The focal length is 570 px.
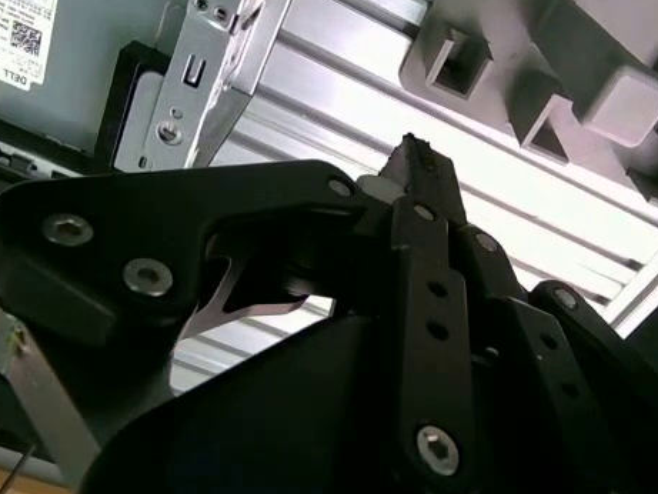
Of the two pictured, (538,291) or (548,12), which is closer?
(538,291)

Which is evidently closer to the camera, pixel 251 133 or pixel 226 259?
pixel 226 259

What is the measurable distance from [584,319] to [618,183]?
0.31 meters

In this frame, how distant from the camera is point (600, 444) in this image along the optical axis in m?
0.07

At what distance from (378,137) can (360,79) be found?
0.141ft

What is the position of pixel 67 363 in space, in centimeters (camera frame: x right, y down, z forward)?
(-3.3, 1.5, 7.5)

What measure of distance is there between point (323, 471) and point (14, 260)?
0.05 m

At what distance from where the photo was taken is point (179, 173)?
9.9cm

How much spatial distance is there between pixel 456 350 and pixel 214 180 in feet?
0.17

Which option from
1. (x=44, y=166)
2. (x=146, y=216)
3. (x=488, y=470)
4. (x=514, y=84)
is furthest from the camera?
(x=514, y=84)

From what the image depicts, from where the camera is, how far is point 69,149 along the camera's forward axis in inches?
9.03

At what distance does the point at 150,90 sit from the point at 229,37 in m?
0.04

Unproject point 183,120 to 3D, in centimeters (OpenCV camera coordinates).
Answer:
(-5.2, -4.5, 20.4)

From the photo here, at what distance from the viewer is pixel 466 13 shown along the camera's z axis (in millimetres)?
322

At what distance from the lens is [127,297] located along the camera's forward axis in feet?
0.24

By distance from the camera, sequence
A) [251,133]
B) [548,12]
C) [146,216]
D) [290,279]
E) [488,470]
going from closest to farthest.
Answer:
[488,470], [146,216], [290,279], [548,12], [251,133]

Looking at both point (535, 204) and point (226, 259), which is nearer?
point (226, 259)

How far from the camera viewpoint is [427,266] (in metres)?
0.10

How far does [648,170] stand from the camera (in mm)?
366

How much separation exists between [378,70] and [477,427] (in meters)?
0.32

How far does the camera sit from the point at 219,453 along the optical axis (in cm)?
6.3

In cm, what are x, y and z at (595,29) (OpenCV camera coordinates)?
(12.7, -10.3, 25.2)

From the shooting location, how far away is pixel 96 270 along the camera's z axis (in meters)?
0.07
